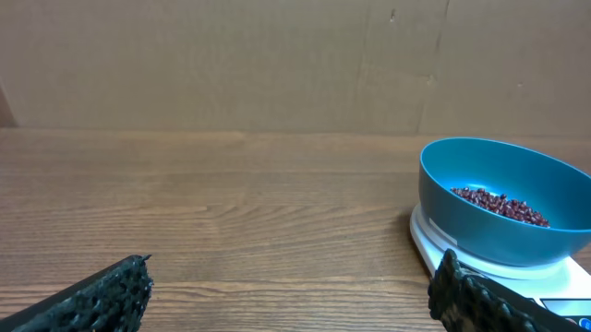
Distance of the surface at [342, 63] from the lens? about 56.8 cm
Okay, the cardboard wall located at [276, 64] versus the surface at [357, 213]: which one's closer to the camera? the surface at [357, 213]
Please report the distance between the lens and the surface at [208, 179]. about 44.7 cm
